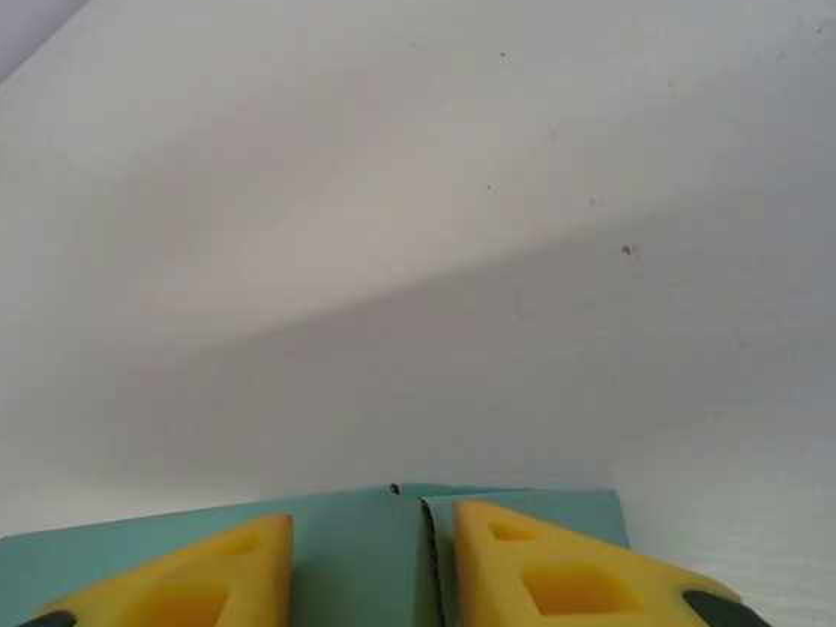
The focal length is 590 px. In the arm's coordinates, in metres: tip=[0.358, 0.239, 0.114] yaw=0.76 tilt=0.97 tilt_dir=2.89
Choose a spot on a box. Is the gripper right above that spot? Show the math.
Box: pixel (356, 570)
Spot straight below the gripper: (364, 537)
Gap right in the image ≈ 0.001 m
Gap up in the image ≈ -0.005 m
Image right, in the arm's axes = (cos(yaw), sin(yaw)) = (cos(0.76), sin(0.76)) = (0.725, 0.689)
Image up, in the arm's axes = (-sin(yaw), cos(yaw)) = (-0.689, 0.725)
Move = gap right * image right + gap up * image up = 0.001 * (0.725, 0.689) + (-0.005) * (-0.689, 0.725) = (0.004, -0.003) m
Target = tip + move = (0.358, 0.239) + (0.004, -0.003) = (0.362, 0.236) m
Distance to move = sqrt(0.004^2 + (-0.003)^2) = 0.005 m
Lined up (within 0.02 m)? 0.005 < 0.02, so yes
